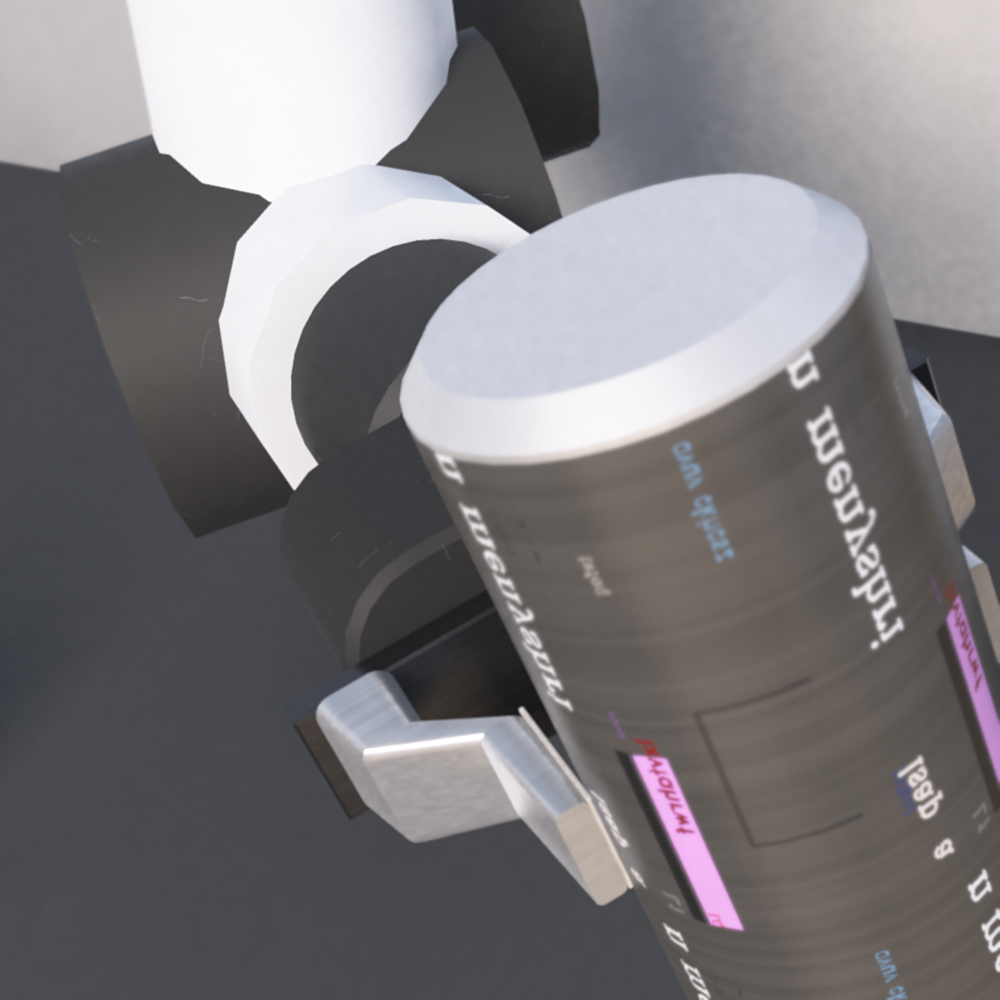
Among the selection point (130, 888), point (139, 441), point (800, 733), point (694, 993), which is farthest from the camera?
point (139, 441)

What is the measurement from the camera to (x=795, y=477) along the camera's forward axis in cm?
16.3

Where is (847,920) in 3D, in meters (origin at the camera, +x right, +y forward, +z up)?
(0.040, 0.190, -0.048)

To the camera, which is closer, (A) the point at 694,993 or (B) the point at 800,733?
(B) the point at 800,733

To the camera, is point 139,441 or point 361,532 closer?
point 361,532

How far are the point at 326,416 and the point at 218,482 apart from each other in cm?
7.5

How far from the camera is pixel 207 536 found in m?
0.650

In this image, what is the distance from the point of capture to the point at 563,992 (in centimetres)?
41.1

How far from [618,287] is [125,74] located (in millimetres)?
877

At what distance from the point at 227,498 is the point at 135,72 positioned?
0.668 metres

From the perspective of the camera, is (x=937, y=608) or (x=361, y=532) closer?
(x=937, y=608)

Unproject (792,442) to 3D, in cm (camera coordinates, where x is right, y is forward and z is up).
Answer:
(2.8, 16.1, 0.6)

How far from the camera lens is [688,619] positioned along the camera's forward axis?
0.168m

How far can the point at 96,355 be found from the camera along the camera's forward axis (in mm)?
835

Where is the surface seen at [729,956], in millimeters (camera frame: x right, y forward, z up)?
(28, 200, -55)

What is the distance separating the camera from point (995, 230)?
0.594 metres

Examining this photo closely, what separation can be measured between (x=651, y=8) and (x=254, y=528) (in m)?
0.257

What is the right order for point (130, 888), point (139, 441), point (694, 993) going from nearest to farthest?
point (694, 993), point (130, 888), point (139, 441)

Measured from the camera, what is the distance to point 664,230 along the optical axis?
0.183 metres

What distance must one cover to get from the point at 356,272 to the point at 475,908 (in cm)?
19.6

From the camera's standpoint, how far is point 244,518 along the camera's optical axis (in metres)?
0.392

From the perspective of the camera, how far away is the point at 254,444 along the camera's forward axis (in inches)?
14.50
